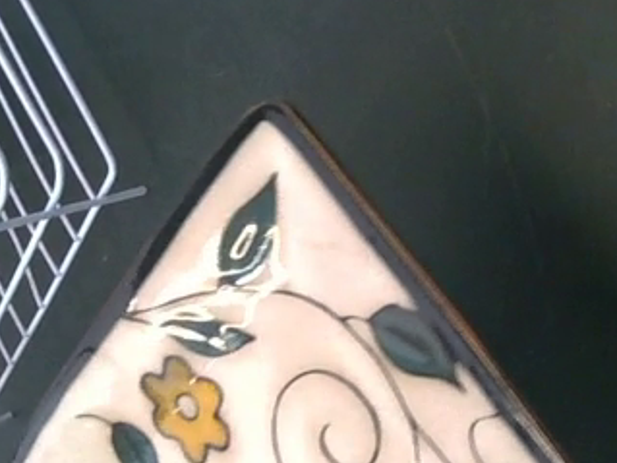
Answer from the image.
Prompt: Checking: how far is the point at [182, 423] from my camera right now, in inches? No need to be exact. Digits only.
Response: 9

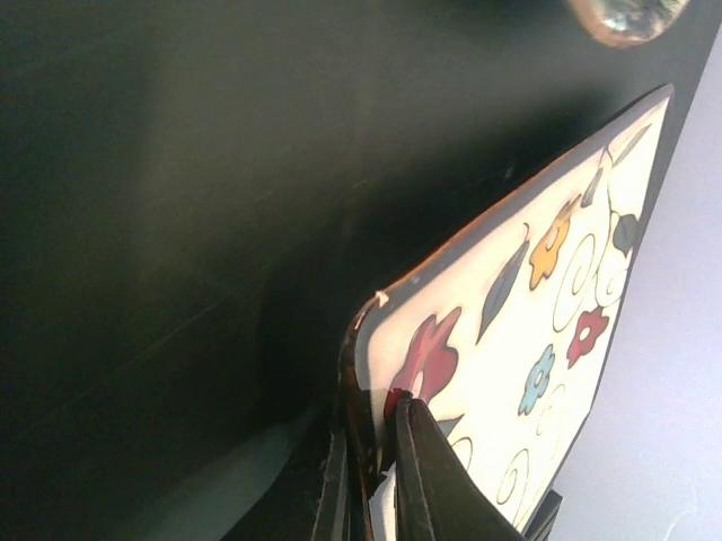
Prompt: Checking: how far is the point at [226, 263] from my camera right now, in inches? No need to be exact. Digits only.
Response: 3

